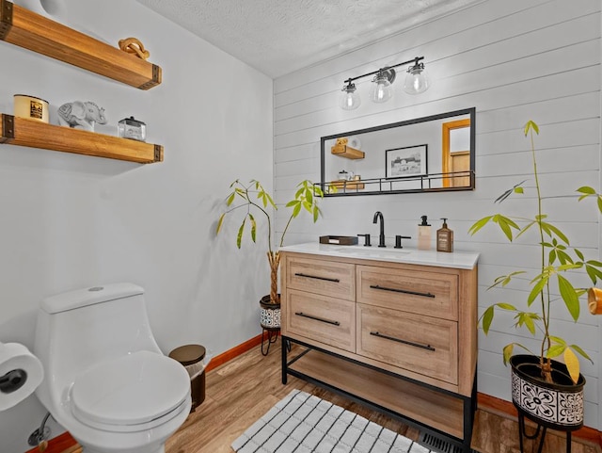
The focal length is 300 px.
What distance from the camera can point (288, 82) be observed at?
2.77m

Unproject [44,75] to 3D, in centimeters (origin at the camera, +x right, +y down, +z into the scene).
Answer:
(-128, -75, 148)

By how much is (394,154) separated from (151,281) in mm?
1885

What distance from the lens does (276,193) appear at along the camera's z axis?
9.55ft

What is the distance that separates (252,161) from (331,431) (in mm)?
2099

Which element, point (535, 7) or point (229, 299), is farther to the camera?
point (229, 299)

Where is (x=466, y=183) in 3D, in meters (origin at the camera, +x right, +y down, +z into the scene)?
(1.03, -0.27, 1.85)

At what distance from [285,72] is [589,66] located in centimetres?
212

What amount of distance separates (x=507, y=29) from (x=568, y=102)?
1.82 ft

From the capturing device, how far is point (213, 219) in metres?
2.35

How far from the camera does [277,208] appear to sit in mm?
2877

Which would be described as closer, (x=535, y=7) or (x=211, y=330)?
(x=535, y=7)

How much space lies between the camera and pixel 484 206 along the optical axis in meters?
1.82

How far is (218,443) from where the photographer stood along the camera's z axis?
1.59 meters

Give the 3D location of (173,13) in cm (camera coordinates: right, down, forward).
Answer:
(-83, -139, 193)

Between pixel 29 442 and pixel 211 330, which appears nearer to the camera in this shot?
pixel 29 442

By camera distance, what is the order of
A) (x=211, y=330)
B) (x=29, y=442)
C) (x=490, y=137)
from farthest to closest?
(x=211, y=330) > (x=490, y=137) > (x=29, y=442)

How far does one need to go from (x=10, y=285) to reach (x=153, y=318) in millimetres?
762

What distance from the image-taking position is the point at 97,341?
4.78 feet

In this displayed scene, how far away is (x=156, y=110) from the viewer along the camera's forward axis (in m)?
1.95

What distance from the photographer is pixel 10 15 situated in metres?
1.20

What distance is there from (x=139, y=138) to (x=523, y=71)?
7.31 ft

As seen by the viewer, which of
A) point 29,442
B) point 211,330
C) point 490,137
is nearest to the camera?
point 29,442
